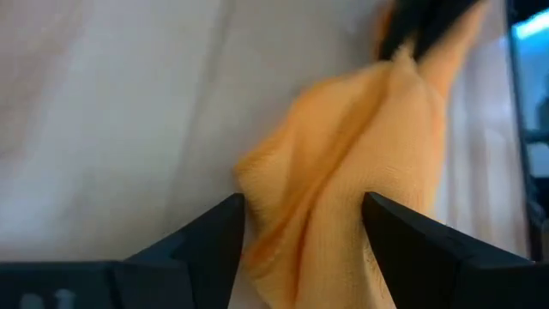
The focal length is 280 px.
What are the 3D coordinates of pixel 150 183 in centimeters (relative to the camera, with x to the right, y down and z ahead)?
(-4.2, 0.9, 9.2)

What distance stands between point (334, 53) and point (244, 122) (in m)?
0.068

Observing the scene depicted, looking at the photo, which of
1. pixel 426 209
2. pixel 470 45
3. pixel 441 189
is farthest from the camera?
pixel 470 45

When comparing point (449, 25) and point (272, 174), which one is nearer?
point (272, 174)

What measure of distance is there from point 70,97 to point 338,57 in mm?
119

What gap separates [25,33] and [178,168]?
5.9 centimetres

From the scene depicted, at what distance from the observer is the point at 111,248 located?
0.083 meters

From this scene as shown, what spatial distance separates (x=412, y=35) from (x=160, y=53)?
12.6 cm

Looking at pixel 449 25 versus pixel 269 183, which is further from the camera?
pixel 449 25

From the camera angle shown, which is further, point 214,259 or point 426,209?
point 426,209

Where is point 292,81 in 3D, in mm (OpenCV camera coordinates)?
(7, -35, 129)

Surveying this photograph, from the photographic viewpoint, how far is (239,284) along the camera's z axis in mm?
101

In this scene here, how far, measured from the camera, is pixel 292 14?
0.136m

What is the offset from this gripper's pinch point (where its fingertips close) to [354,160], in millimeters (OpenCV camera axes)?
(21, -18, 3)

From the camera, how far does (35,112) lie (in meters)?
0.080

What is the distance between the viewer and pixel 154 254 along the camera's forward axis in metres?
0.061

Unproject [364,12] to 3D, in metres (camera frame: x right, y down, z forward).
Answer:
(0.052, -0.086, 0.164)

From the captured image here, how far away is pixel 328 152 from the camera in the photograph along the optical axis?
0.386 feet

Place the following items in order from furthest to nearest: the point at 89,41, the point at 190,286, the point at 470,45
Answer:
the point at 470,45, the point at 89,41, the point at 190,286

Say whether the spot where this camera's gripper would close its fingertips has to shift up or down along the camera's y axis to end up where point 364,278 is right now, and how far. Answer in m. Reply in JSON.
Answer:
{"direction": "down", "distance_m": 0.026}

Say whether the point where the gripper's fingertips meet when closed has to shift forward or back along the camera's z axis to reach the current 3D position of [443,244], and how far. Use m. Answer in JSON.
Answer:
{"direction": "back", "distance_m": 0.045}

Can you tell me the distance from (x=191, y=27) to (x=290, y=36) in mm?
47

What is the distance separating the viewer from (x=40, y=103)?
0.264 feet

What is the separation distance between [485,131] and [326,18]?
0.522ft

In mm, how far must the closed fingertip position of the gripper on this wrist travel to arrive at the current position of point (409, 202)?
45

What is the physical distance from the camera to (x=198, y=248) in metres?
0.064

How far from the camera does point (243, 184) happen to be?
0.345 feet
